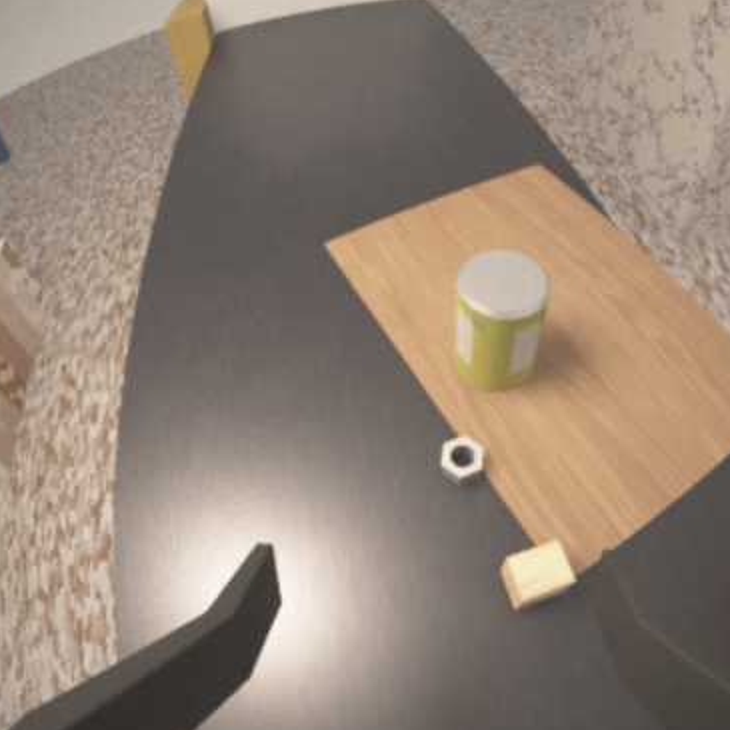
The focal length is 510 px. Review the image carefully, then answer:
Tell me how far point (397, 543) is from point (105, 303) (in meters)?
1.528

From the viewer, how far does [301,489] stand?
0.424 meters

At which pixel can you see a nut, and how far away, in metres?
[463,449], 0.413 metres

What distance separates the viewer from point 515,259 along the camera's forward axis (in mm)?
390

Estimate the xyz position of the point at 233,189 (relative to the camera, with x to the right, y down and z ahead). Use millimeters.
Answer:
(-194, -251, 694)

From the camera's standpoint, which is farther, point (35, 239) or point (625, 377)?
point (35, 239)

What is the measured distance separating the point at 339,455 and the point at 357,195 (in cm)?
36.2

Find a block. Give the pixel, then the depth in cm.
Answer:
(537, 575), 31.0 cm

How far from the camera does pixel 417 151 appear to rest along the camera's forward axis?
0.691 metres

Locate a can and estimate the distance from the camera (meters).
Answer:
(499,319), 0.363 meters

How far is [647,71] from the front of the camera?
4.246 feet

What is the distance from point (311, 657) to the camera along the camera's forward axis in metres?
0.343

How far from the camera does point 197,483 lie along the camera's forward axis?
44.0 centimetres

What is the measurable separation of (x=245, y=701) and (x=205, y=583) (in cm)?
10.3

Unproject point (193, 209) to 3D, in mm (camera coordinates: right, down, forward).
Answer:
(-248, -220, 682)

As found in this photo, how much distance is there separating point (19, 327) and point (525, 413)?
1.622 meters

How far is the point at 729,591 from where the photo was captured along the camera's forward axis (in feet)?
1.022

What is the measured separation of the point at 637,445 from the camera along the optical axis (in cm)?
39.8
